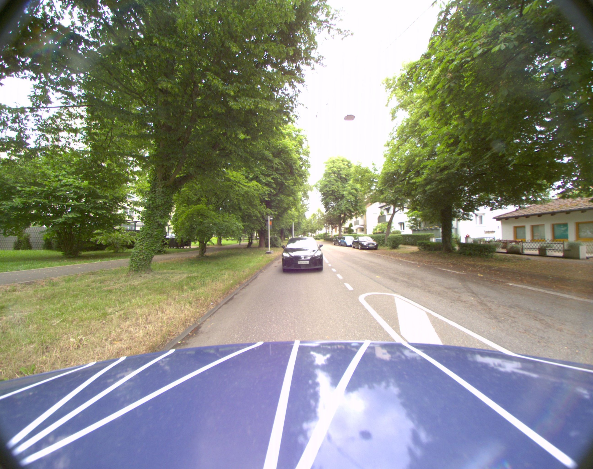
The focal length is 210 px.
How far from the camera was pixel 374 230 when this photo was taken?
38.5m

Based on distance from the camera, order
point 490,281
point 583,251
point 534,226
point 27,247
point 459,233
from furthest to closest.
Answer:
point 459,233 → point 27,247 → point 534,226 → point 583,251 → point 490,281

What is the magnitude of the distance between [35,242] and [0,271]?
12.6 metres

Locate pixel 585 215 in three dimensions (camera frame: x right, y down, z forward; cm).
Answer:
(1712, -129, 1238)

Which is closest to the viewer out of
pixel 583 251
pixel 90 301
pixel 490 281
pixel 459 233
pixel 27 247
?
pixel 90 301

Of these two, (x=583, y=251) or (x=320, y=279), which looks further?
(x=583, y=251)

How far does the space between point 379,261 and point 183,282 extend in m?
10.4

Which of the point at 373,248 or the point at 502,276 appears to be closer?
the point at 502,276

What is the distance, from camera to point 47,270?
8699 mm

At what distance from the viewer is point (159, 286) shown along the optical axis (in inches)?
238

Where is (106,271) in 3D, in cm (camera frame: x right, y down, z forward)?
(-790, 143, 860)

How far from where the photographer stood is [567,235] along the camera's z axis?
13.2 meters

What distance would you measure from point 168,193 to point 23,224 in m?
11.4

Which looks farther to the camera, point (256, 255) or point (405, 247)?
point (405, 247)

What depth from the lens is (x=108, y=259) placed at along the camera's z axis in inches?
519

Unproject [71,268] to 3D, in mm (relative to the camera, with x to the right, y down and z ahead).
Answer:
(-10185, 1405, 9383)

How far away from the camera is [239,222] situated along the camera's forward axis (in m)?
12.0

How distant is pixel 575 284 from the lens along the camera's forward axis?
659 cm

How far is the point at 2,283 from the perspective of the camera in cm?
633

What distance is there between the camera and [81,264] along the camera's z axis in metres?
10.2

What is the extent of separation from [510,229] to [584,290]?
14051mm

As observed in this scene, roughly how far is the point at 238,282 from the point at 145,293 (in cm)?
241

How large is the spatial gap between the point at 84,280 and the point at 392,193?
14.8 metres
